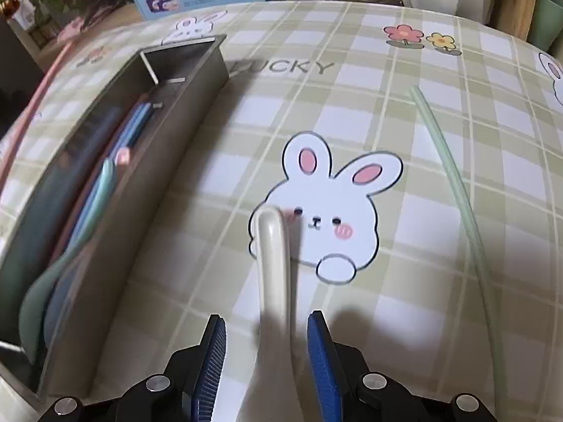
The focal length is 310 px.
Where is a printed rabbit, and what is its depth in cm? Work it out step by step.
Location: (332, 217)
Edges: (271, 190), (377, 223)
Span in the image = √((377 − 271)² + (223 − 190)²) = 111 px
Actual span ≈ 6.3 cm
Distance from the camera = focal length × actual span / span in the image = 310 × 6.3 / 111 = 17.6 cm
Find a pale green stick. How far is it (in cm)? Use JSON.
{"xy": [460, 194], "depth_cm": 15.2}
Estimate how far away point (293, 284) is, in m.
0.151
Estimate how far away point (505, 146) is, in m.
0.158
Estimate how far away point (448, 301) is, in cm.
13.0
